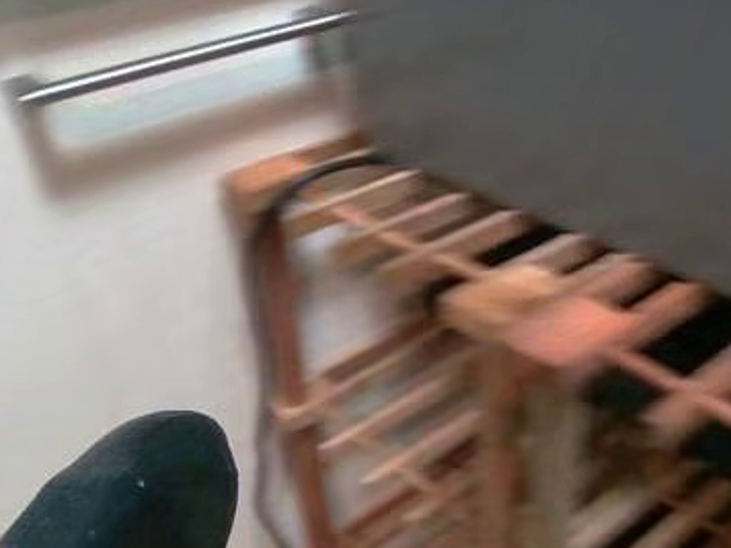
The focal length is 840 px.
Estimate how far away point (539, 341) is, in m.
0.344
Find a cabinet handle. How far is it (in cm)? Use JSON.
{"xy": [33, 93], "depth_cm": 39.5}
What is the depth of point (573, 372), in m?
0.334
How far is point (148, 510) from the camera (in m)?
0.076
